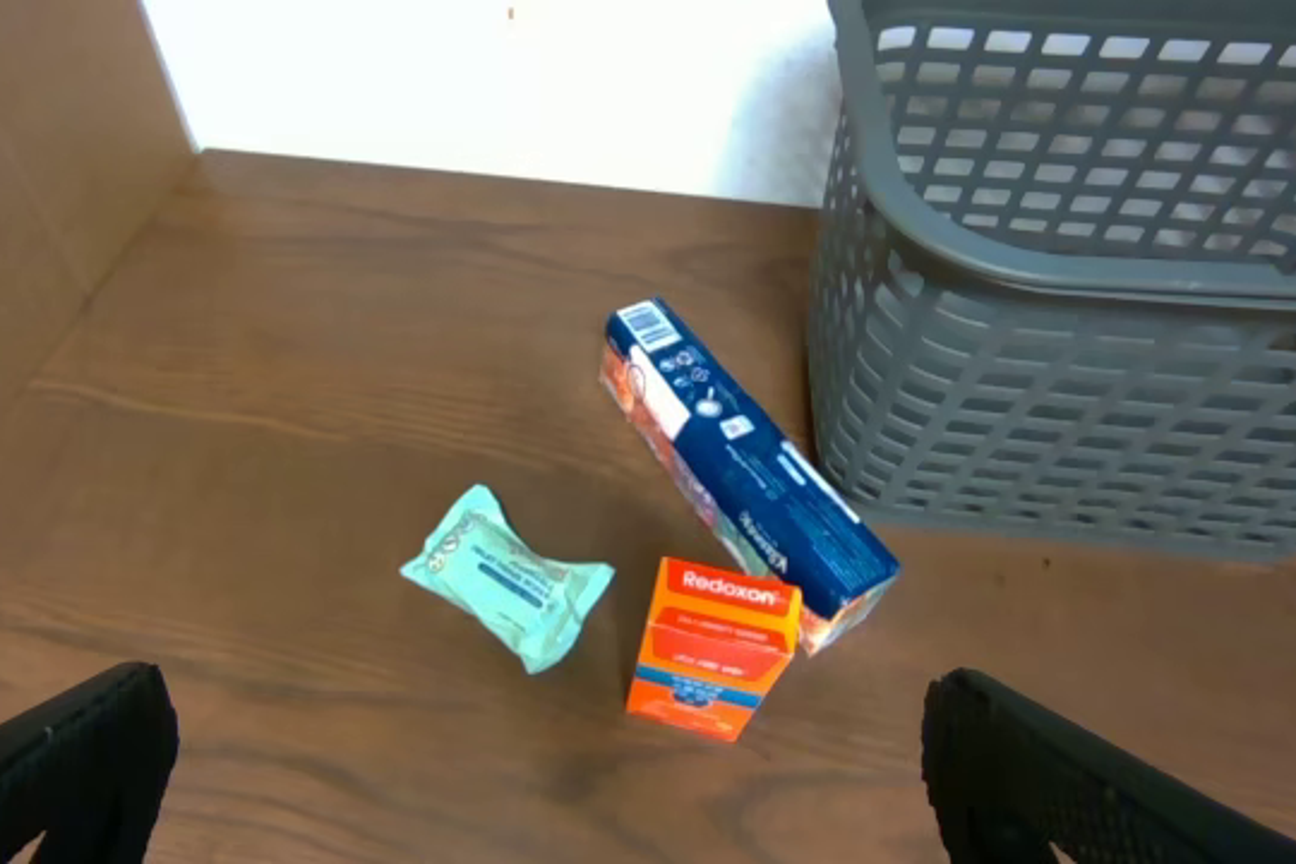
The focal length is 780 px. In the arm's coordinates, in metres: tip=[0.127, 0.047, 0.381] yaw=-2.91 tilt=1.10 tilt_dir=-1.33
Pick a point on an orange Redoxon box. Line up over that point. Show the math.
Orange Redoxon box: at (723, 620)
Going straight down, the gripper lands: below the image
Offset right in the image ≈ 0.083 m
Offset up in the image ≈ 0.119 m
Image right, in the arm's axes = (cos(yaw), sin(yaw)) = (cos(-2.91), sin(-2.91)) = (-0.973, -0.230)
Image up, in the arm's axes = (-sin(yaw), cos(yaw)) = (0.230, -0.973)
Move = offset right × image right + offset up × image up = 0.083 × (-0.973, -0.230) + 0.119 × (0.230, -0.973) = (-0.053, -0.135) m
Target = tip + move = (0.127, 0.047) + (-0.053, -0.135) = (0.074, -0.088) m
Distance to move = √((-0.053)² + (-0.135)²) = 0.145 m
Lined up before the move (within 0.02 m)? 0.145 ≥ 0.02, so no
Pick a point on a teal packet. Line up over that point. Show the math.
Teal packet: at (531, 596)
Going straight down, the gripper lands: below the image
Offset right in the image ≈ -0.010 m
Offset up in the image ≈ 0.180 m
Image right, in the arm's axes = (cos(yaw), sin(yaw)) = (cos(-2.91), sin(-2.91)) = (-0.973, -0.230)
Image up, in the arm's axes = (-sin(yaw), cos(yaw)) = (0.230, -0.973)
Move = offset right × image right + offset up × image up = -0.010 × (-0.973, -0.230) + 0.180 × (0.230, -0.973) = (0.051, -0.173) m
Target = tip + move = (0.127, 0.047) + (0.051, -0.173) = (0.178, -0.126) m
Distance to move = √(0.051² + (-0.173)²) = 0.180 m
Lined up before the move (within 0.02 m)? 0.180 ≥ 0.02, so no
